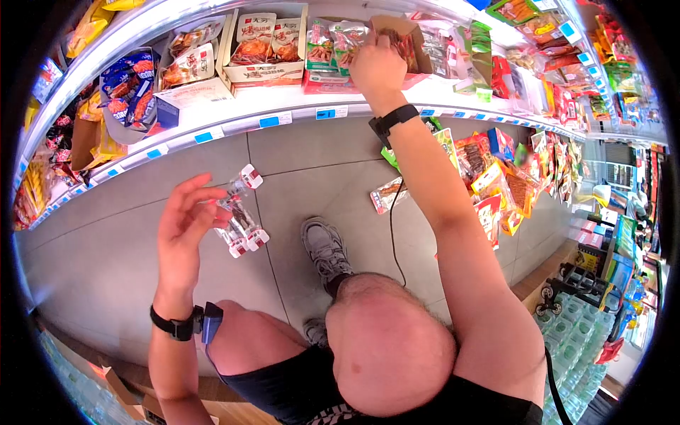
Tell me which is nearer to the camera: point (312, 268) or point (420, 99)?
point (420, 99)

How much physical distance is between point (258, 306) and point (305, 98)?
0.64m

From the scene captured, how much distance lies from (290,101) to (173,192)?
355 mm

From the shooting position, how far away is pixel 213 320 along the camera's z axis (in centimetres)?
24.0

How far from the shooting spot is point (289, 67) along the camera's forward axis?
34.8cm

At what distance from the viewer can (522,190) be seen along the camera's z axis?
708 millimetres

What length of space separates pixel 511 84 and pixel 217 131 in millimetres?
899

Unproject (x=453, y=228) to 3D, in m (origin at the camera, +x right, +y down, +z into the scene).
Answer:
(0.158, 0.029, 0.287)

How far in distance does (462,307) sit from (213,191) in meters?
0.34

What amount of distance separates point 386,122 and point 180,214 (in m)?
0.33

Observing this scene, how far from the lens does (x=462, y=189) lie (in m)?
0.29

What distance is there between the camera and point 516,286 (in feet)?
3.30

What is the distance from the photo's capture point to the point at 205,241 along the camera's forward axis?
549 mm

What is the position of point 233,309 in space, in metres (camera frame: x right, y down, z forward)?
(-0.224, 0.205, 0.362)

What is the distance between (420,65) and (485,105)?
0.39m

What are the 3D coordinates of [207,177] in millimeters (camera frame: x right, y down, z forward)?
(-170, -38, 229)

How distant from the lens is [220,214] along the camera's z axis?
0.26m

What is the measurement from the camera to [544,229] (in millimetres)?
1013

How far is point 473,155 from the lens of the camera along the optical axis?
0.72 metres
